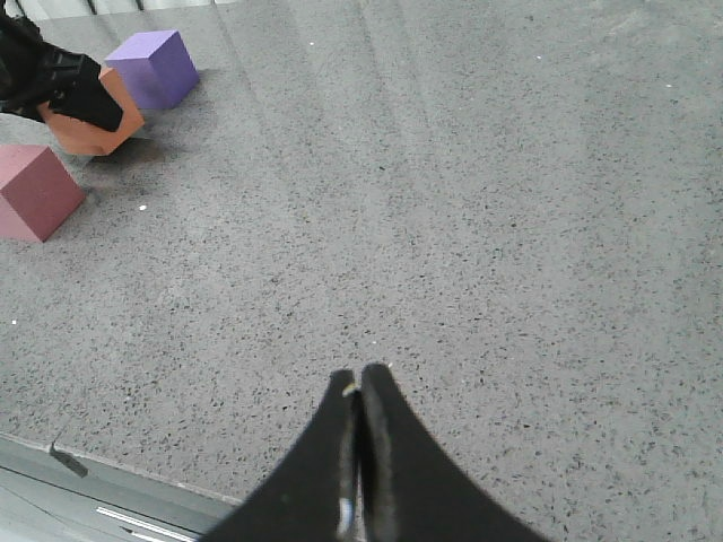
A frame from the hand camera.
How far away from the viewer does pixel 638,146 sit? 40.3 centimetres
How far back from the lens is pixel 615,230? 35.4 centimetres
closer one? pixel 643,417 / pixel 167,178 pixel 643,417
What depth would a depth sensor at the camera report for pixel 240,346? 35.6 centimetres
